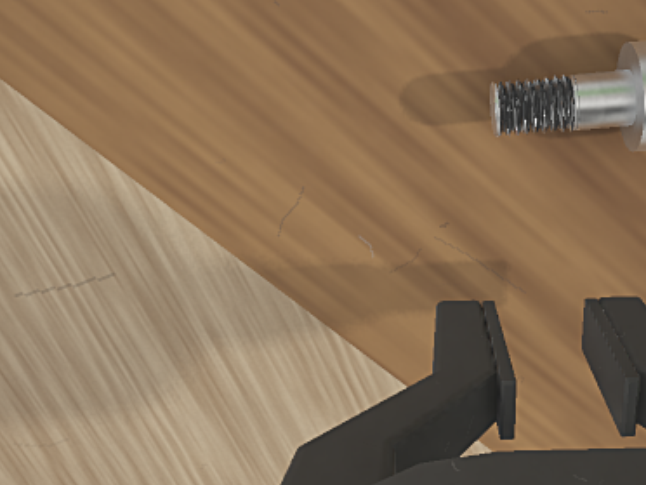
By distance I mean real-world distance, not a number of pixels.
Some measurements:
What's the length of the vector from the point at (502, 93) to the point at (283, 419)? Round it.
roughly 3 in

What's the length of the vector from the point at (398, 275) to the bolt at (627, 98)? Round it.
roughly 2 in

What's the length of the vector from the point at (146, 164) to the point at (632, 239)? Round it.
roughly 4 in

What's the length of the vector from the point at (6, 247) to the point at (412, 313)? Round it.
roughly 3 in

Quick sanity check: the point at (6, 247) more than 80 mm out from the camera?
yes

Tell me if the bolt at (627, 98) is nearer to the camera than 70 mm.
no

